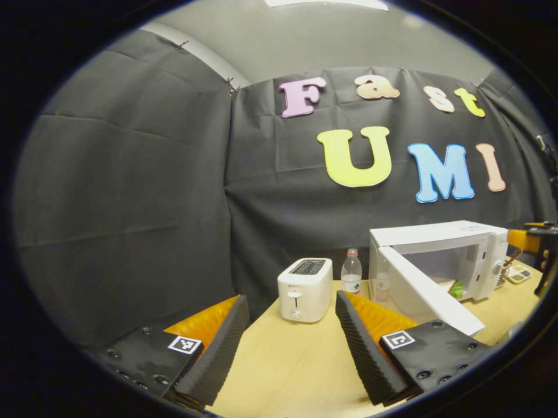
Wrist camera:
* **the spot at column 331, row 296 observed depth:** 55.9 cm
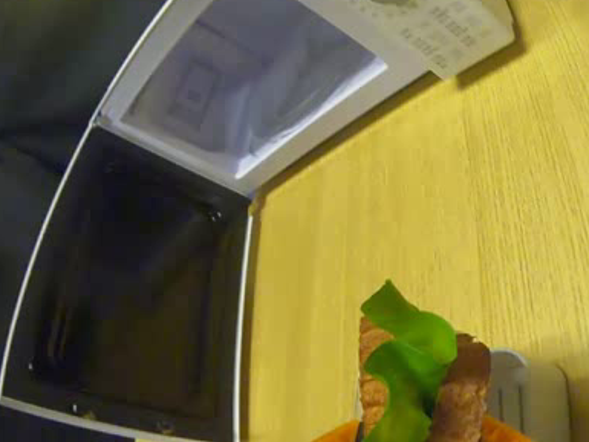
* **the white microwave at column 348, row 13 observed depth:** 38.2 cm
